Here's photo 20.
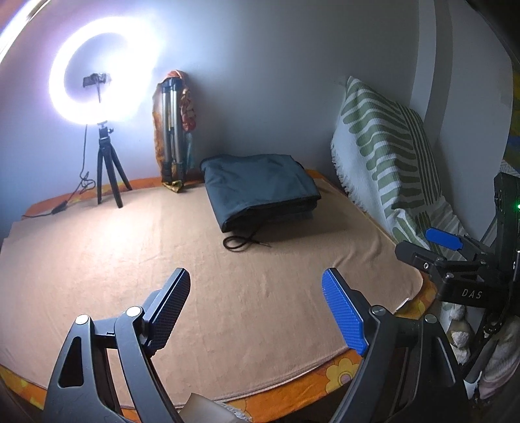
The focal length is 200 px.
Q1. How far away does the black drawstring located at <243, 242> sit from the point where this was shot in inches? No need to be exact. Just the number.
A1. 14

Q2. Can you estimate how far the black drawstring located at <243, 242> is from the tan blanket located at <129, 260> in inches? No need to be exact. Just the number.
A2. 8

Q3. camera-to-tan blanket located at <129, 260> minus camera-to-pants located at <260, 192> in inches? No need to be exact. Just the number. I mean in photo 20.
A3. -5

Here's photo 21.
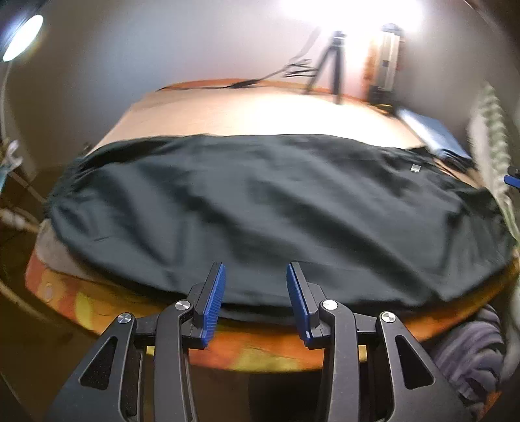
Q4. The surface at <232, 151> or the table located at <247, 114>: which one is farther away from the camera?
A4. table located at <247, 114>

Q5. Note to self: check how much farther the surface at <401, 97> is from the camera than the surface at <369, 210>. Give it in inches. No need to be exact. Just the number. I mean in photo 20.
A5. 4

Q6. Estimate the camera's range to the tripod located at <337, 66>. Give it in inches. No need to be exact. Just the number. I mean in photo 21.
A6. 13

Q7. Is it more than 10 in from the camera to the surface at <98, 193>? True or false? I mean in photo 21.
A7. False.

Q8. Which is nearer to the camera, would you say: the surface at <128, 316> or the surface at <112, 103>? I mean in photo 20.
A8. surface at <128, 316>

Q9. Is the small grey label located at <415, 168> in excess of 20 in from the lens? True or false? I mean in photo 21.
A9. False.

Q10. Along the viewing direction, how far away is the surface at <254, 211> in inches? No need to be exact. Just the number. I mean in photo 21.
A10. 7

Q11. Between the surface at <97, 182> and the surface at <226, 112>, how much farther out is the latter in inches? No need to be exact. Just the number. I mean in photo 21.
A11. 5

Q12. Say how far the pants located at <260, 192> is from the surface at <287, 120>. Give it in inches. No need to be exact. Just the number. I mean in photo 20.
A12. 12

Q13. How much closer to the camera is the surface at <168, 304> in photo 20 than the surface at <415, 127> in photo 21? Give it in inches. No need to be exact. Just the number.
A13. 12

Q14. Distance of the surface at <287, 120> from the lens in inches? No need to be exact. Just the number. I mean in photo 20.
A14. 23

